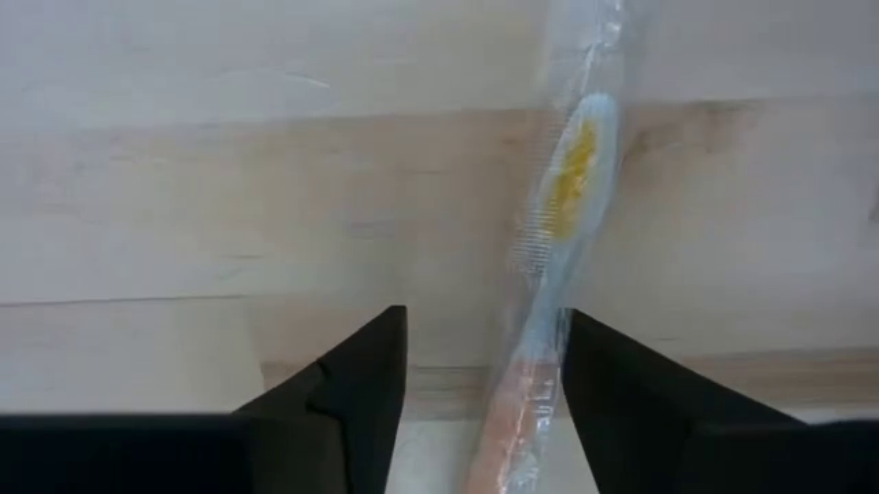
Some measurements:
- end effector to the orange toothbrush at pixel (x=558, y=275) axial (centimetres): 0.7
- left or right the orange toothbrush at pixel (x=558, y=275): right
